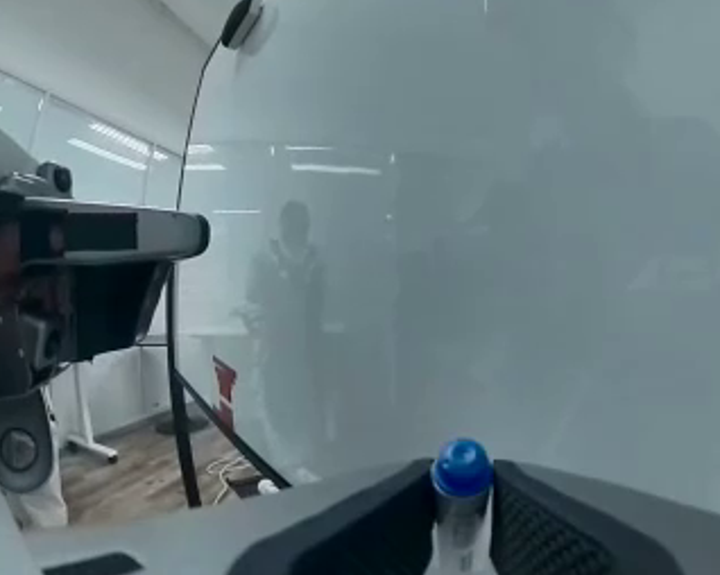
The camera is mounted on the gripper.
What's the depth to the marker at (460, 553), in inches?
around 3.8 inches
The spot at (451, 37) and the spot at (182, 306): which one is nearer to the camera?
the spot at (451, 37)
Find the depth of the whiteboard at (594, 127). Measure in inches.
around 4.5 inches
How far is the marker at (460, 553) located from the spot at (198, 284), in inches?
around 27.9 inches
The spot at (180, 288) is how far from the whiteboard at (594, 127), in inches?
around 37.9 inches
